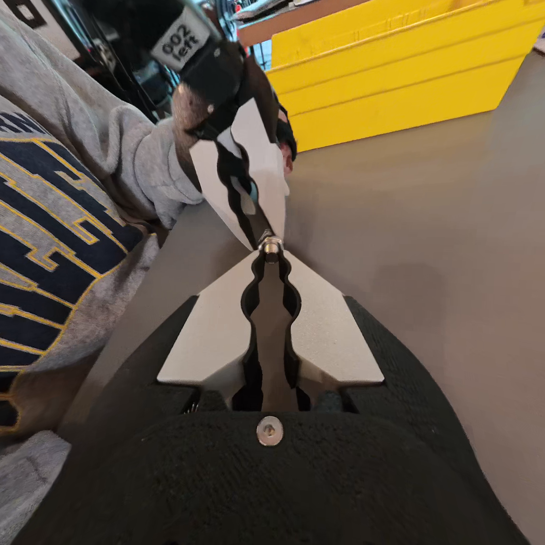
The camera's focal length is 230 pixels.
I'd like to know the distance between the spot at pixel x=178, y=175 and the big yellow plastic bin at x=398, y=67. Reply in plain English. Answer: Close to 27.8 cm.
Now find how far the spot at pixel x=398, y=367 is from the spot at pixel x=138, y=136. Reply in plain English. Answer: Looks like 37.2 cm.
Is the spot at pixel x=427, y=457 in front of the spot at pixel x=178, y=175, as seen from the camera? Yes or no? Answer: yes
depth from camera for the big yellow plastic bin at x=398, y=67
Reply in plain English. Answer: Its depth is about 24.3 cm.
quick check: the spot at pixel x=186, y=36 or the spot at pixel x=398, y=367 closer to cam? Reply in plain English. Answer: Going with the spot at pixel x=398, y=367.
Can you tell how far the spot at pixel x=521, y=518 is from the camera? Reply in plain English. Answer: The depth is 9.8 cm.
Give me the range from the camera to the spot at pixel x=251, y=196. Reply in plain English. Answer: Around 26.4 cm.
